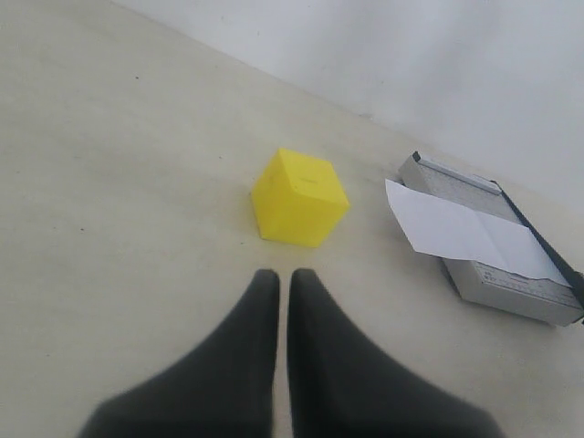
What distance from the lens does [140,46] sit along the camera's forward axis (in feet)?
1.75

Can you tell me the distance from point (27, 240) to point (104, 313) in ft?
0.23

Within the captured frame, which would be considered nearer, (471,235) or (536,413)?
(536,413)

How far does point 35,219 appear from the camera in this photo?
0.30 metres

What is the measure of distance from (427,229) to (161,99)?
322 millimetres

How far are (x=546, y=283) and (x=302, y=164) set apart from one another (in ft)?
1.15

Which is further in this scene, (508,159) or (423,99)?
(508,159)

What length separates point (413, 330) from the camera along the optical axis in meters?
0.41

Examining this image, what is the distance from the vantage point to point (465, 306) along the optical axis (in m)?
0.48

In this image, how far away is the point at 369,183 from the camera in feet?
1.89

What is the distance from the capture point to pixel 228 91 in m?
0.57

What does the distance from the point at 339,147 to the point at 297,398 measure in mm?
533

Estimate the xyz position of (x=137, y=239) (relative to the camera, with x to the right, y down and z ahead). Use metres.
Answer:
(-0.111, 0.030, 0.328)

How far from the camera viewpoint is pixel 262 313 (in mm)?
90

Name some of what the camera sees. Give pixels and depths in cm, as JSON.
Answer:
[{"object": "yellow cube", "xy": [298, 196], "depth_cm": 36.3}]

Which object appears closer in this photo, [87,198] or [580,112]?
[87,198]

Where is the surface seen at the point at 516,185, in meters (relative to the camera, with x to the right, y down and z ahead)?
(0.448, -0.027, 0.863)

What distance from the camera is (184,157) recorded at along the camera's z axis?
0.42 meters
